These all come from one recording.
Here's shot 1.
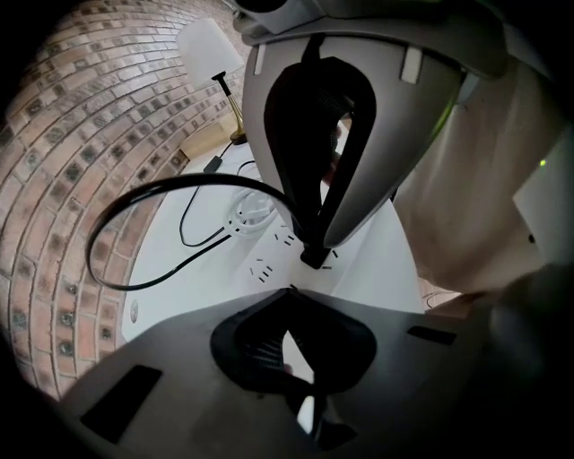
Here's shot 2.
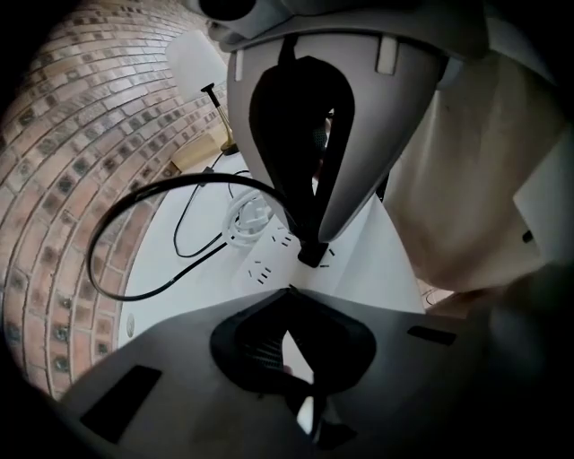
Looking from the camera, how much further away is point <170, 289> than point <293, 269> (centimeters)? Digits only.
5.6

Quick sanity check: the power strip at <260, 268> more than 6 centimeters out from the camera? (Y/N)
Y

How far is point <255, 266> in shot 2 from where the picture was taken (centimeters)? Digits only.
12.9

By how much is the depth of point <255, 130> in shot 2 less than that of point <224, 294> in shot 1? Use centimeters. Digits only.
8.5

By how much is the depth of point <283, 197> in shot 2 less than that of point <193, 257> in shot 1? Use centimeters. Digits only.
11.0

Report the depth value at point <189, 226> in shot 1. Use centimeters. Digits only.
24.2

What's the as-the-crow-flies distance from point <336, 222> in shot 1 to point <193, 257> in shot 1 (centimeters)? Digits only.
22.9

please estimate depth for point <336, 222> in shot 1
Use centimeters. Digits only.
7.1

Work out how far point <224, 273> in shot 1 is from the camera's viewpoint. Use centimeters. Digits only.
16.5

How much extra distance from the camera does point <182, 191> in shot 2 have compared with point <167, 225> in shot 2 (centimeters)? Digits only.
8.0

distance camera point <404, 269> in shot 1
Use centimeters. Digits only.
11.0

